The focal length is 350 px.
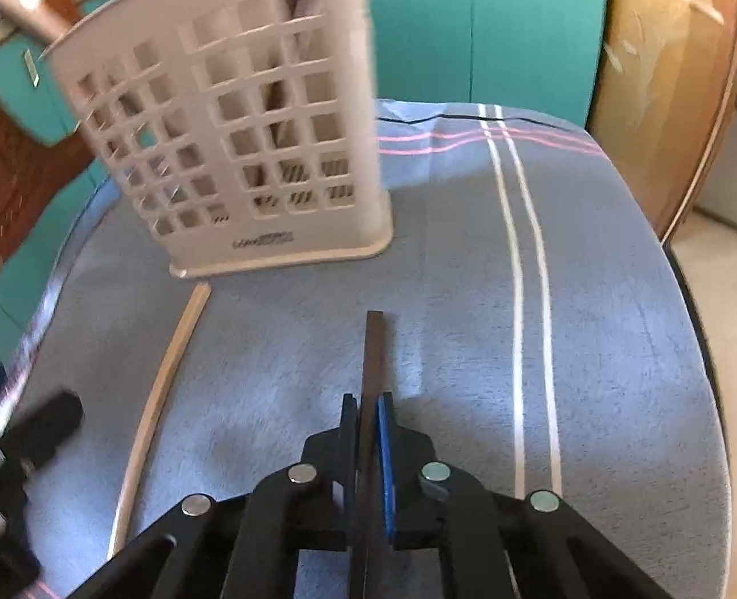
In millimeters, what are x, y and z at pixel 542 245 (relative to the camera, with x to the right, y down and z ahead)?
(89, -28, 163)

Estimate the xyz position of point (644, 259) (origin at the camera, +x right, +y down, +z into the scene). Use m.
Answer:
(0.149, -0.024, 0.146)

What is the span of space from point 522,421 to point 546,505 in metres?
0.055

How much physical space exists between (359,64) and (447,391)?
0.129m

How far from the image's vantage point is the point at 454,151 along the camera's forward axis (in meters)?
0.218

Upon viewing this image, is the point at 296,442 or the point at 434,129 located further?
the point at 434,129

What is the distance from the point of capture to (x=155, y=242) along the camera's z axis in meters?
0.205

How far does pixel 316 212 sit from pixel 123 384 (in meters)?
0.133

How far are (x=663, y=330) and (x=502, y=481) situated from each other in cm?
10.5

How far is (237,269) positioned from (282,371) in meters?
0.072

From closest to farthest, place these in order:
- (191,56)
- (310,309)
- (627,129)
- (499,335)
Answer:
(191,56) < (499,335) < (310,309) < (627,129)

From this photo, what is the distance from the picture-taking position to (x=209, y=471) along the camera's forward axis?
0.116m

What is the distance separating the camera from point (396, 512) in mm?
68

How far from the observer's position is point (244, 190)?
0.153 meters

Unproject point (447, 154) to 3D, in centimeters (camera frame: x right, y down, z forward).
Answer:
(5.3, -9.8, 21.7)

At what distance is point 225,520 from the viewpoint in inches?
2.55

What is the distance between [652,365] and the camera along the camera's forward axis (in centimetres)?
11.2

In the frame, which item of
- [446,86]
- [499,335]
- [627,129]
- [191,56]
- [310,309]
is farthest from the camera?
[446,86]

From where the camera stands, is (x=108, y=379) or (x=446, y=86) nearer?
(x=108, y=379)

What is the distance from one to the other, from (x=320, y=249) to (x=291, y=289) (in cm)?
2.7

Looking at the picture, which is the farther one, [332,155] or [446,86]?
[446,86]

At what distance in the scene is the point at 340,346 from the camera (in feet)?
0.483

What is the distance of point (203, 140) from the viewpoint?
0.129m
